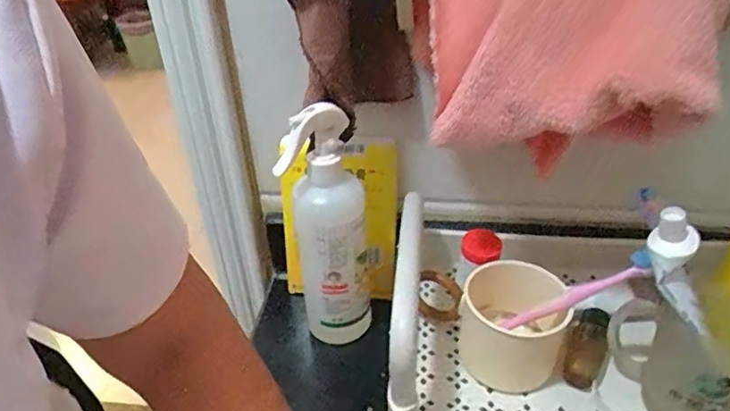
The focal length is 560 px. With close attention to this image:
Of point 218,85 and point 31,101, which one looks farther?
point 218,85

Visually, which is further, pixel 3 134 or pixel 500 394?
pixel 500 394

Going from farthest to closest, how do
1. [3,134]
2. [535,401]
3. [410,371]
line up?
[535,401] → [410,371] → [3,134]

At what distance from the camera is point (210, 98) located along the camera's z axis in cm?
54.4

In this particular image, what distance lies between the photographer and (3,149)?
0.635 feet

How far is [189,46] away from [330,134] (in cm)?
17.1

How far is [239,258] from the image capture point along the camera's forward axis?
66.7 cm

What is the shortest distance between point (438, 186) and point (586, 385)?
0.235m

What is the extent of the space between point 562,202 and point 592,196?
0.107 feet

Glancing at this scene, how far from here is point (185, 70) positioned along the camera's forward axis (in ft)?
1.743

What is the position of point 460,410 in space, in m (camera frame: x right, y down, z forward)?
(0.077, 0.165, 0.450)

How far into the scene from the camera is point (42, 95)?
19.8cm

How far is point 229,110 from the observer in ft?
1.811

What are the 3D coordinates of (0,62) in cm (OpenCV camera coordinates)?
(-12.6, -4.9, 19.2)

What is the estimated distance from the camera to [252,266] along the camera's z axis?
2.199 feet

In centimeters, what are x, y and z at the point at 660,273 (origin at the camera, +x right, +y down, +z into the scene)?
(20.2, 4.7, 38.1)

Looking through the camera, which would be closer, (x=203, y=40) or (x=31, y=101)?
(x=31, y=101)

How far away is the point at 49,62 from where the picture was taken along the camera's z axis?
199 mm

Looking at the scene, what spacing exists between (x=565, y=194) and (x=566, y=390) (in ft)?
0.629

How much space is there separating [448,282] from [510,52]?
202 millimetres

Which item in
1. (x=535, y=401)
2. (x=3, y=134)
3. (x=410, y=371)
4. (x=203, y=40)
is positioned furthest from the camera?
(x=203, y=40)

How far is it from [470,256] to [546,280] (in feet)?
0.233

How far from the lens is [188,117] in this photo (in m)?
0.557
